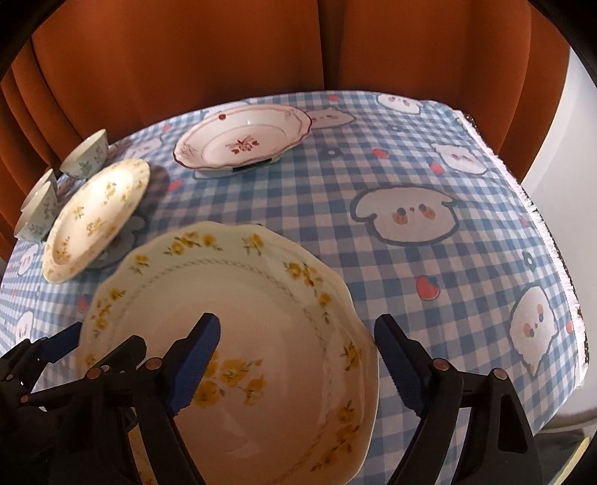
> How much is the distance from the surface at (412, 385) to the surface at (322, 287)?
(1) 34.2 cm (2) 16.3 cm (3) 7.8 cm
3
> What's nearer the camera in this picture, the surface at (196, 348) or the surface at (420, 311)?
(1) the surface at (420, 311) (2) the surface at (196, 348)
2
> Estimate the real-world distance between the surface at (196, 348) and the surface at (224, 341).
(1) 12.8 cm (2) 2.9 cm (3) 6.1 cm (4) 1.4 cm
3
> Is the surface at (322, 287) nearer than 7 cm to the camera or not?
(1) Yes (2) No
2
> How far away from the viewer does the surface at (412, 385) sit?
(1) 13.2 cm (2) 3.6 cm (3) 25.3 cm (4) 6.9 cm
4
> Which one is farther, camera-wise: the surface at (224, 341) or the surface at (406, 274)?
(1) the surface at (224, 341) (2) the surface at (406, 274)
2
